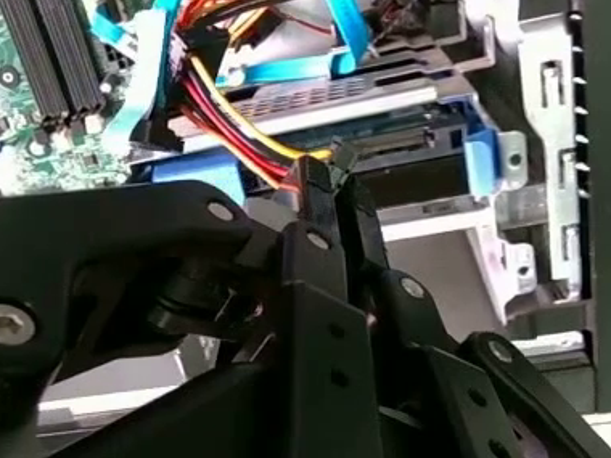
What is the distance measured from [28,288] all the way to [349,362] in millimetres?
44

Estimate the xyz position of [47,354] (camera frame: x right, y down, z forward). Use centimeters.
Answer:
(-2.9, 1.4, 6.9)

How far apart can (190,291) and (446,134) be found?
0.352ft

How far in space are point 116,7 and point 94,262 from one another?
252mm

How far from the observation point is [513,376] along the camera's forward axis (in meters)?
0.12

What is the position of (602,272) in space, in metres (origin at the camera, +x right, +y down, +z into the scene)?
(0.083, 0.012, 0.181)

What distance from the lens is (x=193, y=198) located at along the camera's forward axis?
11.4 cm

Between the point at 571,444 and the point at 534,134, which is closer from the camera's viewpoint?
the point at 571,444

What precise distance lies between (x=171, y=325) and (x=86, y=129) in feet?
0.83

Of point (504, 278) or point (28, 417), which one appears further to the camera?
point (504, 278)

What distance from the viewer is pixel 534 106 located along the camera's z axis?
0.17 m

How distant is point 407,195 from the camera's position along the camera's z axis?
7.76 inches

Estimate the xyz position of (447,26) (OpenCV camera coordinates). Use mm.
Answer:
(61, -87, 279)

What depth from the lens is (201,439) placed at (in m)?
0.07

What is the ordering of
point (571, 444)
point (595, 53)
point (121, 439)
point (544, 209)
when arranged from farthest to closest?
point (544, 209), point (595, 53), point (571, 444), point (121, 439)

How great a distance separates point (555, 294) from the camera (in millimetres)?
196

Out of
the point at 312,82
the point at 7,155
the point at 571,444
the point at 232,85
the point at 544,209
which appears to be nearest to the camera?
the point at 571,444

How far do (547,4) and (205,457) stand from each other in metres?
0.14

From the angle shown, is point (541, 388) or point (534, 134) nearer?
point (541, 388)

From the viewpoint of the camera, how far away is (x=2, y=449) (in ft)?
0.22

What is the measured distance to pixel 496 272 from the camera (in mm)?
220

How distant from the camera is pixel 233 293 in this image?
0.379ft
